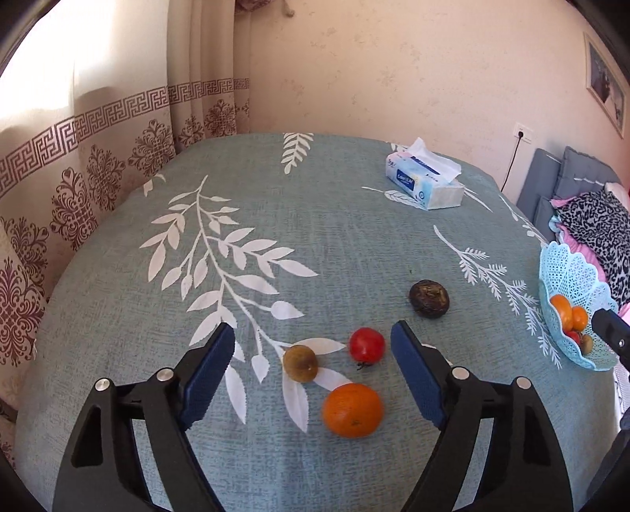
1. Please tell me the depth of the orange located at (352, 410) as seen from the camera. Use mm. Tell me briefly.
The orange located at (352, 410) has a depth from the camera of 123mm.
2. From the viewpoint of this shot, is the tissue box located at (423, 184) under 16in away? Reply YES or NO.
YES
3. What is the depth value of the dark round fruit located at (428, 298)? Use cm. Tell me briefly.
The dark round fruit located at (428, 298) sits 20.1cm from the camera.
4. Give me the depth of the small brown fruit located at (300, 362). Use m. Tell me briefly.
The small brown fruit located at (300, 362) has a depth from the camera of 0.153m.
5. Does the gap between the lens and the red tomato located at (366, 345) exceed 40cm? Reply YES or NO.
NO
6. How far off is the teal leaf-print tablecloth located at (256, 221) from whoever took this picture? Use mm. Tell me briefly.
The teal leaf-print tablecloth located at (256, 221) sits 290mm from the camera.
